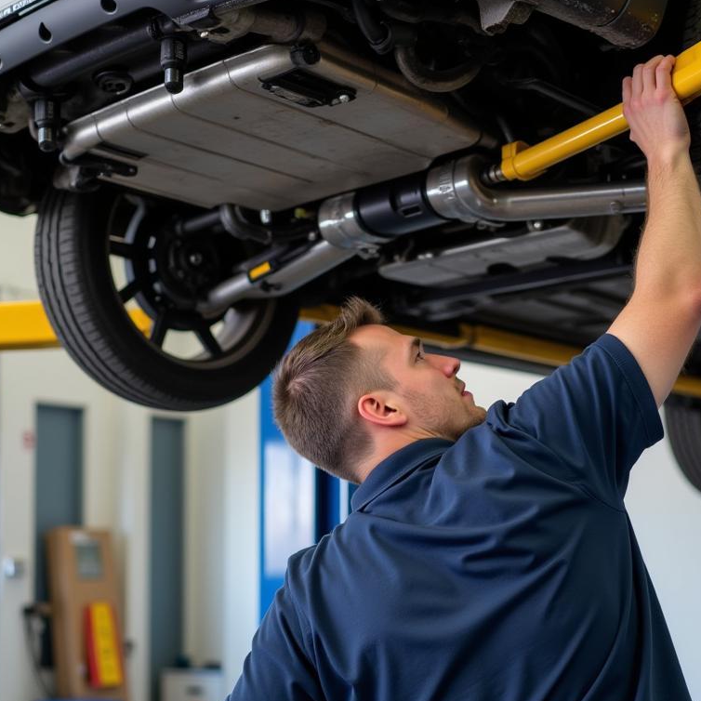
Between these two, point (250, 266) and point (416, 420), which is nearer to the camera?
point (416, 420)

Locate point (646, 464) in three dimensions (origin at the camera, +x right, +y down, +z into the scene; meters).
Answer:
(1.92, 0.74, 7.48)

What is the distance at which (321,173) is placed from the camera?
89.8 inches

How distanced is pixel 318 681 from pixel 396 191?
1.13m

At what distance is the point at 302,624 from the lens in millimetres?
1407

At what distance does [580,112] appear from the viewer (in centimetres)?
199

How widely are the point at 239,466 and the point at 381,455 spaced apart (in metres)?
8.09

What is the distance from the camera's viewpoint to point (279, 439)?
3393 millimetres

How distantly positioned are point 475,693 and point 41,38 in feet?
4.03

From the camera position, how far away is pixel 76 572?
28.0 ft

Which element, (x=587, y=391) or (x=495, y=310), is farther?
(x=495, y=310)

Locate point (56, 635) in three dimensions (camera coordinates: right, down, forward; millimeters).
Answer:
(-2099, 2035, 8415)

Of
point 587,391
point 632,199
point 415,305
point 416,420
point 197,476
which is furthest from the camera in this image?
point 197,476

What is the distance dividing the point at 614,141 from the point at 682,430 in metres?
2.80

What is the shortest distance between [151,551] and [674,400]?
19.9 feet

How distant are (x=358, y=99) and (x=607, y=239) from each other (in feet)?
2.56

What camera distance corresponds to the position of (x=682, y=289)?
1.38m

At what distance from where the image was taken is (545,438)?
1.33 metres

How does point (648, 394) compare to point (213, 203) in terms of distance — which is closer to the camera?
point (648, 394)

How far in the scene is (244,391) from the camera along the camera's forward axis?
289cm

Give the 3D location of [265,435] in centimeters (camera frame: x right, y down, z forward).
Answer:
(-25, 25, 349)

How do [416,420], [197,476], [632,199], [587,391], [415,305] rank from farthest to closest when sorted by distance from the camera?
[197,476], [415,305], [632,199], [416,420], [587,391]

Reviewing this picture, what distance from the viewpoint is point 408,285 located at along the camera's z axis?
3195mm
